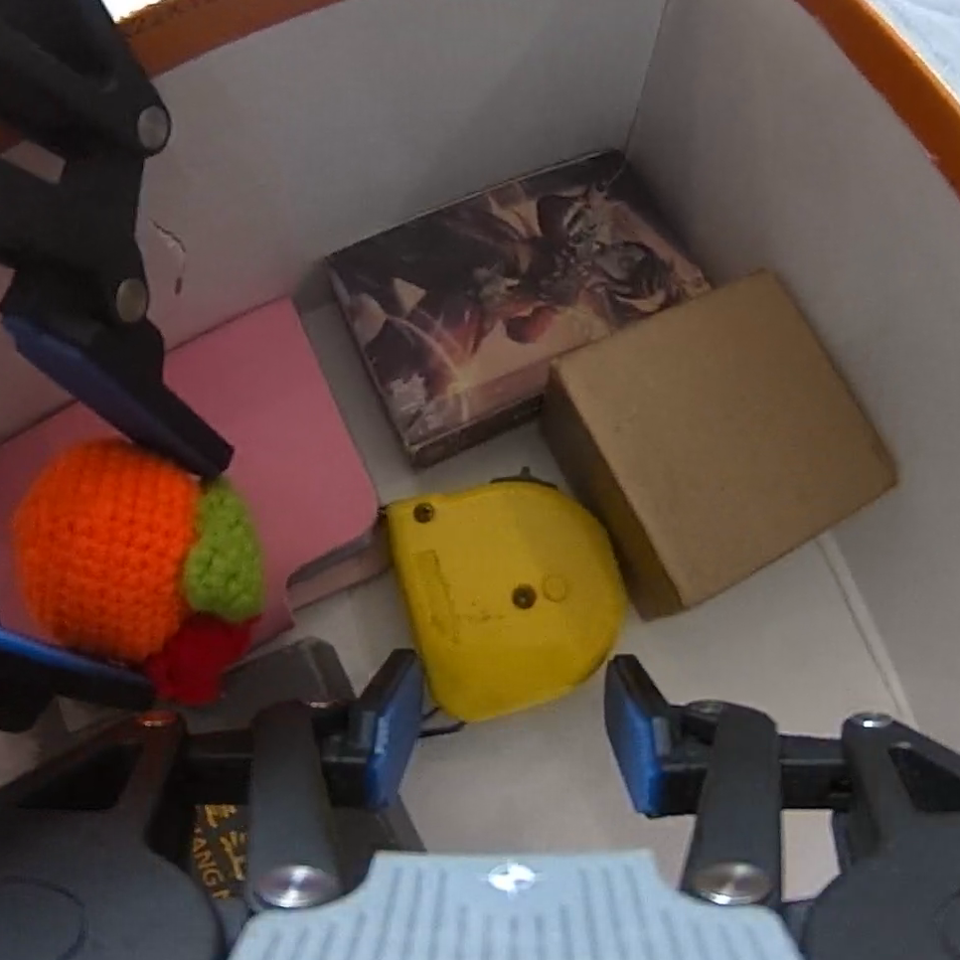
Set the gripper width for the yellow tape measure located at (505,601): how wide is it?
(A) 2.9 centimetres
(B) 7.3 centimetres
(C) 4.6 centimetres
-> C
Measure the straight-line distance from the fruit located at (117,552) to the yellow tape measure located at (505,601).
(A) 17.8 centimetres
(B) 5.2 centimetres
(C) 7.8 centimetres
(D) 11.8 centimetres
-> C
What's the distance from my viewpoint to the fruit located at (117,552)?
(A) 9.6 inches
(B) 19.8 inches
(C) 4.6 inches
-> C
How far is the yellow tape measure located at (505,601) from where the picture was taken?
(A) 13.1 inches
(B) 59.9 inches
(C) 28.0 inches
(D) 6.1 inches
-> D
